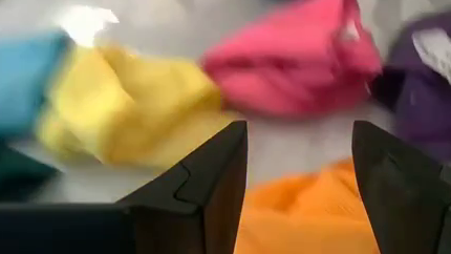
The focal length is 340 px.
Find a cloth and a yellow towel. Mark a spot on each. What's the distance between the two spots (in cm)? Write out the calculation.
Cloth: pixel (293, 68), depth ≈ 25.5 cm
Yellow towel: pixel (131, 112), depth ≈ 21.4 cm
Offset across the image ≈ 10.8 cm
Depth offset = 25.5 - 21.4 = 4.1 cm
Total distance = √(offset across the image² + depth offset²) = √(10.8² + 4.1²) = 11.6 cm
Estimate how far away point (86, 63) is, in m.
0.251
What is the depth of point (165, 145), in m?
0.225
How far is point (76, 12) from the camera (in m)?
0.380
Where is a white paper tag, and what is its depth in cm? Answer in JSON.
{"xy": [439, 49], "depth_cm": 25.8}
